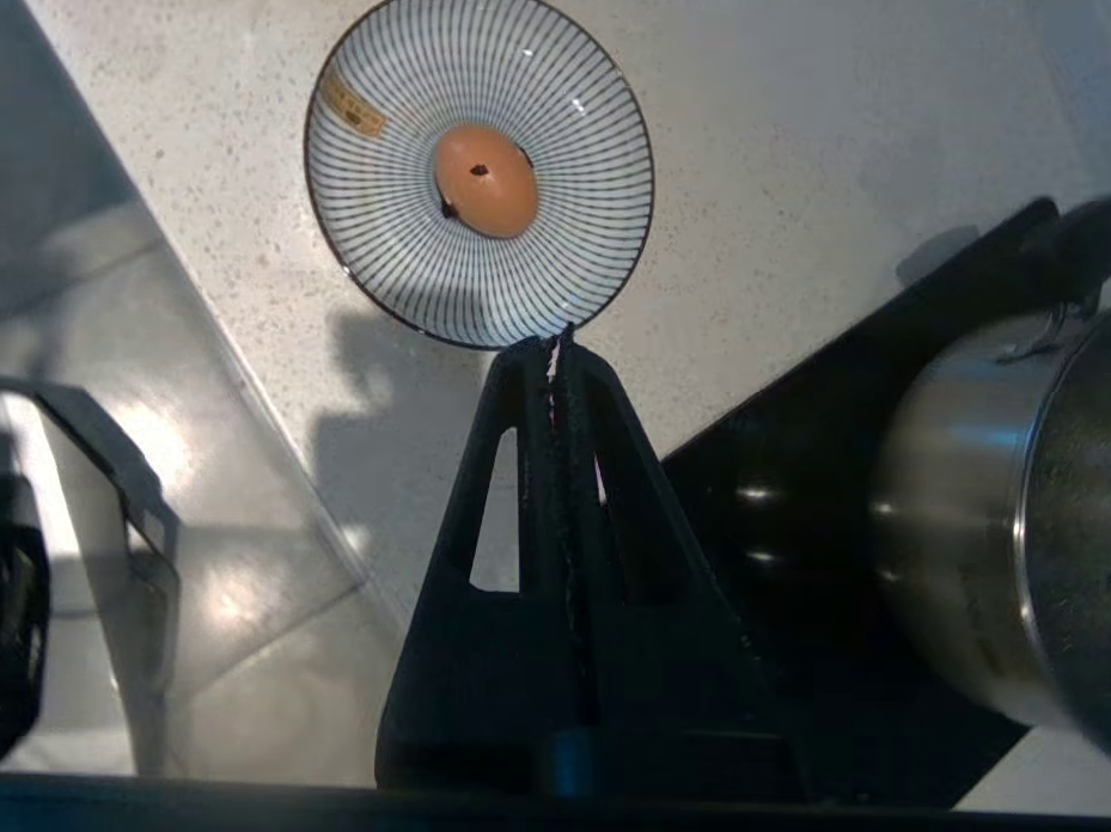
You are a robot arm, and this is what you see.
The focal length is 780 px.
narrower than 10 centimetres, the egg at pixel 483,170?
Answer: yes
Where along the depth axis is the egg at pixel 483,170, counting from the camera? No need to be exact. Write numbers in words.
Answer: thirty-six centimetres
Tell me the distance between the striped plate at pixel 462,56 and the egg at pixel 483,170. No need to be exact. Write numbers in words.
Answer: eight centimetres
